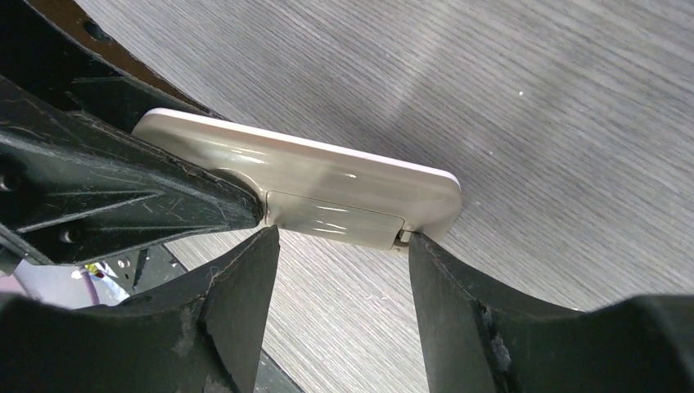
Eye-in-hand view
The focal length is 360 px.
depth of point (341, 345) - 23.1 cm
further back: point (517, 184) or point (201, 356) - point (517, 184)
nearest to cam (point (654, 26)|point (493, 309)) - point (493, 309)
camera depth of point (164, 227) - 14.2 cm
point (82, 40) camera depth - 12.3 cm
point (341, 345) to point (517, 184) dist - 15.2 cm
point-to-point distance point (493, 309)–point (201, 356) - 5.9 cm
